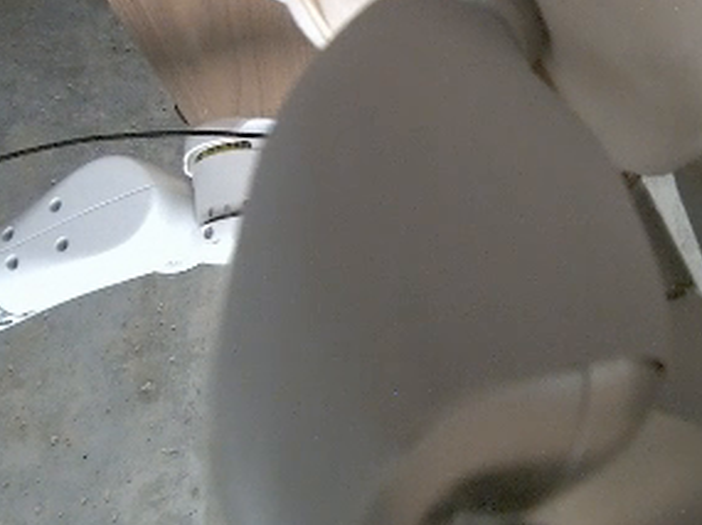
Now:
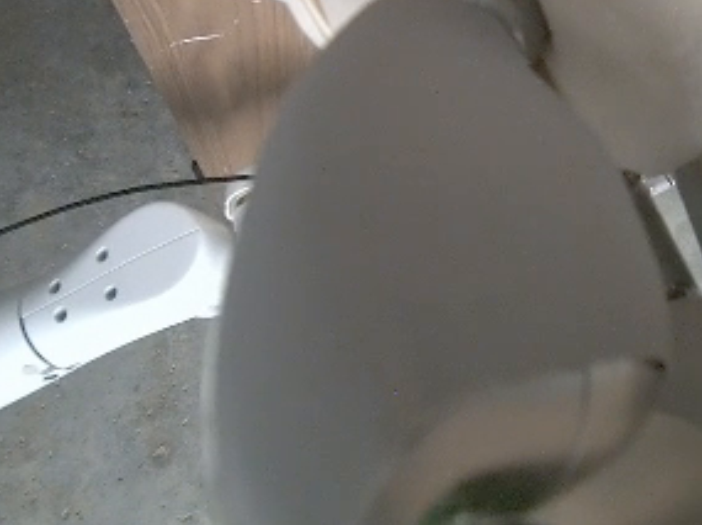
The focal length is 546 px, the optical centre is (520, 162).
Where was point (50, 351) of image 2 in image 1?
[3, 297]
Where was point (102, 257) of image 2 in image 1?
[55, 207]
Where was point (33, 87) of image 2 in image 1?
[23, 18]
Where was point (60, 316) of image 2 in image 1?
[12, 264]
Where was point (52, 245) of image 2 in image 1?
[40, 179]
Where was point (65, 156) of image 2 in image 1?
[55, 90]
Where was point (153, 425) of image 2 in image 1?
[141, 361]
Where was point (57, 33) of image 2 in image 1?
out of view
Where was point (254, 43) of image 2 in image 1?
out of view
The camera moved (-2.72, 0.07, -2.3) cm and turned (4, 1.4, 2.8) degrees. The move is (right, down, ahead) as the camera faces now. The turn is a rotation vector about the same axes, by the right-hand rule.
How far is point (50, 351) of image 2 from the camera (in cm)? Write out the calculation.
Same point in image 1: (3, 297)
Lens distortion: small, but non-square pixels can throw off triangulation
Depth by eye ≈ 35.0 cm
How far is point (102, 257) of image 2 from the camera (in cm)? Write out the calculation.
Same point in image 1: (55, 207)
Lens distortion: small, but non-square pixels can throw off triangulation
Depth by eye ≈ 35.0 cm
